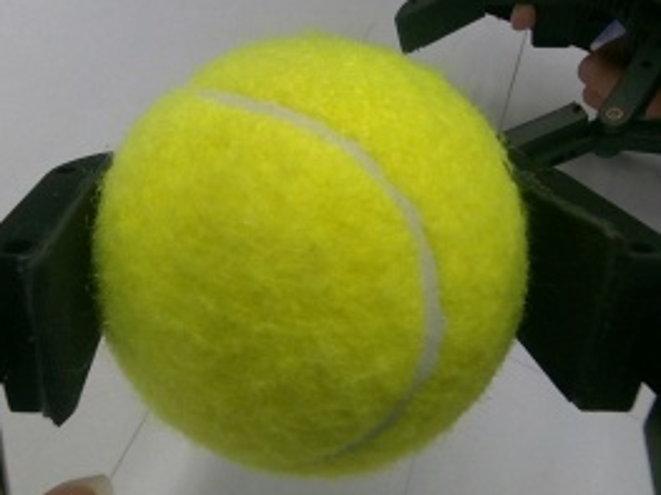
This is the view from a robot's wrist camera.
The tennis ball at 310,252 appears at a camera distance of 65 millimetres.
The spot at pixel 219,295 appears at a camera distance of 67 millimetres.
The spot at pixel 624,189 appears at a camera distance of 321 millimetres.
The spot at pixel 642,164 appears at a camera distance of 340 millimetres.
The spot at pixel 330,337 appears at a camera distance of 68 millimetres.
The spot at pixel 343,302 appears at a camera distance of 67 millimetres.
